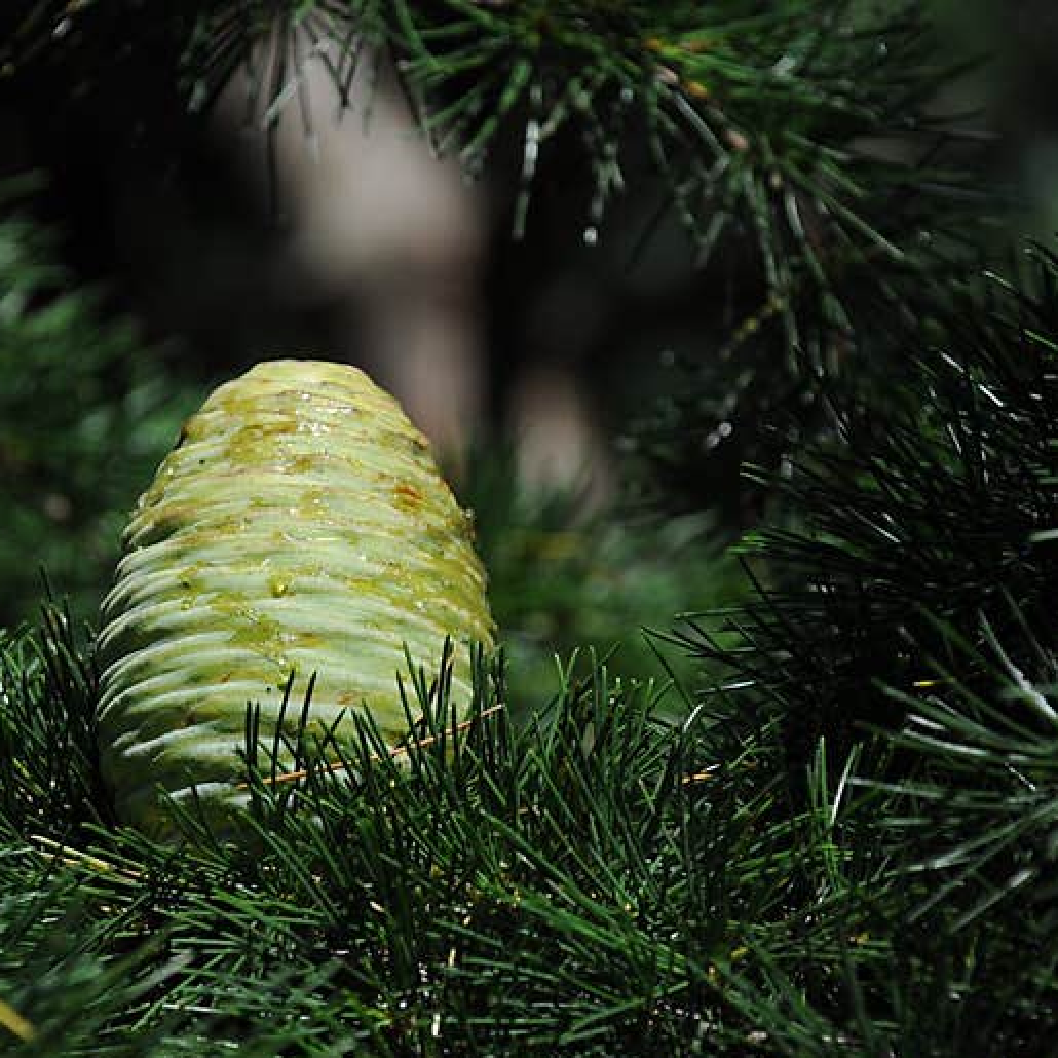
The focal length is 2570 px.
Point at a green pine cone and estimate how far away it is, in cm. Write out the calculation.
Pixel: (276, 578)
Opposite edges: (116, 800), (399, 405)
Apparent span = sqrt((399 - 116)^2 + (800 - 405)^2) = 486 px
Actual span: about 7.6 cm
Distance = focal length * actual span / apparent span = 2570 * 7.6 / 486 = 40.2 cm
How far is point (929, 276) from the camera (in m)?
0.49
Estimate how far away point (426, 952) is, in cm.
36.7
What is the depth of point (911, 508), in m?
0.39
